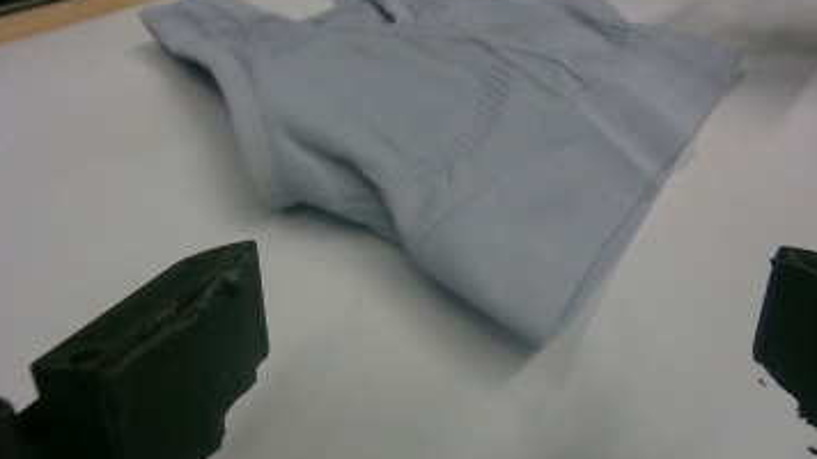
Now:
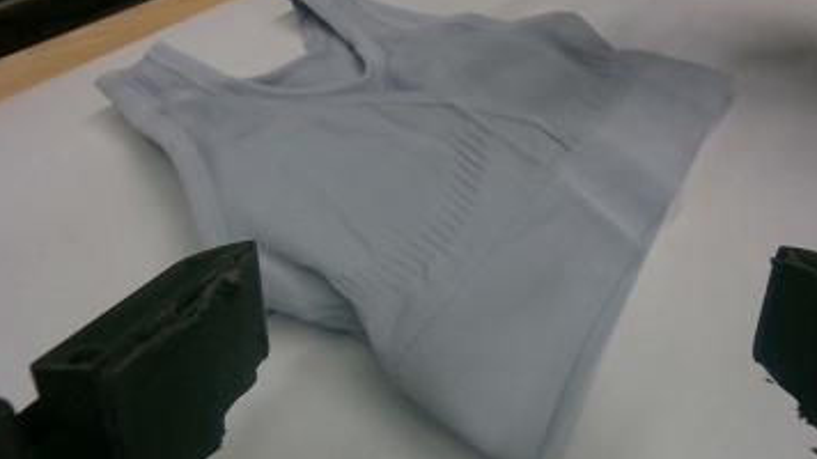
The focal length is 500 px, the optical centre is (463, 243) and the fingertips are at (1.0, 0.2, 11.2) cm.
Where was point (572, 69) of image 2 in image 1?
[591, 36]
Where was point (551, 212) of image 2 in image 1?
[571, 138]
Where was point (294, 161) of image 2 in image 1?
[329, 75]
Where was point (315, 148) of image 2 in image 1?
[348, 66]
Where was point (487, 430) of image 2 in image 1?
[503, 304]
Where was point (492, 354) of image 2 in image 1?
[511, 245]
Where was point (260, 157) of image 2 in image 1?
[296, 69]
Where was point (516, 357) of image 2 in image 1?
[534, 252]
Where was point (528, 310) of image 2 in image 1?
[546, 218]
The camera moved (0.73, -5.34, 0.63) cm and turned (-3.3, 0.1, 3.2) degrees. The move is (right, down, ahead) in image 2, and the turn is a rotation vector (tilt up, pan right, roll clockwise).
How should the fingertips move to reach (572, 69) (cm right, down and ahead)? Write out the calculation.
In image 1: (591, 36)
Lens distortion: small
Corrected for the turn = (591, 36) rotated by (3.3, -0.1, -3.2) degrees = (581, -6)
Disparity in y = -6 − 69 = -75 px
Pixels from centre = -6 − 243 = -249 px
Depth = (focal length × move down − pixels from centre × move ahead) ÷ disparity = (500 × (-5.34) − (-249) × 0.63) ÷ (-75) = (-2670 − (-156.87)) ÷ (-75) = -2513.13 ÷ (-75) = 33.5 cm
Right of the camera = (x − centre x) × depth ÷ focal length = (572 − 463) × 33.5 ÷ 500 = 7.3 cm
Down from the camera = (y − centre y) × depth ÷ focal length = (69 − 243) × 33.5 ÷ 500 = -11.7 cm
Offset = (right, down, depth) − fingertips = (7.3, -11.7, 33.5) − (1.0, 0.2, 11.2) = (6.3, -11.9, 22.3) cm
Between the fingers? no
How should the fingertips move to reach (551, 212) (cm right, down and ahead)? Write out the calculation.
In image 1: (571, 138)
Lens distortion: small
Corrected for the turn = (571, 138) rotated by (3.3, -0.1, -3.2) degrees = (565, 102)
Disparity in y = 102 − 212 = -110 px
Pixels from centre = 102 − 243 = -141 px
Depth = (focal length × move down − pixels from centre × move ahead) ÷ disparity = (500 × (-5.34) − (-141) × 0.63) ÷ (-110) = (-2670 − (-88.83)) ÷ (-110) = -2581.17 ÷ (-110) = 23.5 cm
Right of the camera = (x − centre x) × depth ÷ focal length = (551 − 463) × 23.5 ÷ 500 = 4.1 cm
Down from the camera = (y − centre y) × depth ÷ focal length = (212 − 243) × 23.5 ÷ 500 = -1.5 cm
Offset = (right, down, depth) − fingertips = (4.1, -1.5, 23.5) − (1.0, 0.2, 11.2) = (3.1, -1.7, 12.3) cm
Between the fingers? no
